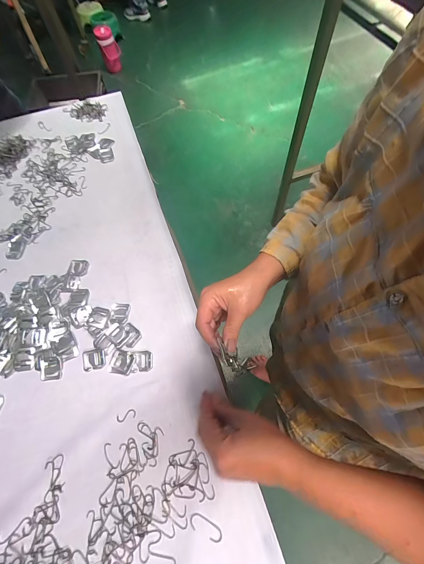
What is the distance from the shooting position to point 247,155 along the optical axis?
169.6 cm

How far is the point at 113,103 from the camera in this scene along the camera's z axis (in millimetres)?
691

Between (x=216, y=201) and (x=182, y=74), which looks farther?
(x=182, y=74)

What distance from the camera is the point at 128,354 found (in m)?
0.414

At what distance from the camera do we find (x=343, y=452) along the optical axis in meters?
0.409

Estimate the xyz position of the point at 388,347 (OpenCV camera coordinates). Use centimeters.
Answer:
(13.7, 5.1, 20.9)

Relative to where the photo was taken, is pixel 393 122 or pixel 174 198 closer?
pixel 393 122

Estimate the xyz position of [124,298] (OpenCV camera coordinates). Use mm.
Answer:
(-149, 27, 459)

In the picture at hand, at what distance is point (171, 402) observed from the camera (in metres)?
0.391

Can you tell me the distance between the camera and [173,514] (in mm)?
336

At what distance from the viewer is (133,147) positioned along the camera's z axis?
2.111 feet

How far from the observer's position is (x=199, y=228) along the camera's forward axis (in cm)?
146.5

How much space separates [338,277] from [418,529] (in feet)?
0.721

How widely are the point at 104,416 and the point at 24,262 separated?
0.320 m

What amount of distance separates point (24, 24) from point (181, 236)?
1.717 metres

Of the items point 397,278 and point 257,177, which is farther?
point 257,177

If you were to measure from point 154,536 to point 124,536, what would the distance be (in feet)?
0.120

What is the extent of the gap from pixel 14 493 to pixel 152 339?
0.850 ft

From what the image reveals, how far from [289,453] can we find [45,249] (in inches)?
20.31

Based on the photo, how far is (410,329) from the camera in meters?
0.198

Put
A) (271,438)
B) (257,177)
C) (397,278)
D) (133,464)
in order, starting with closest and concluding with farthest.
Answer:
(397,278) < (271,438) < (133,464) < (257,177)

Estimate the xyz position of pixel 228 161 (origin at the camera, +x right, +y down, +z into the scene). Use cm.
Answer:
(10.4, -74.4, 166.5)

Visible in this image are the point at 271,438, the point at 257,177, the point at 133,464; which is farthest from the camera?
the point at 257,177
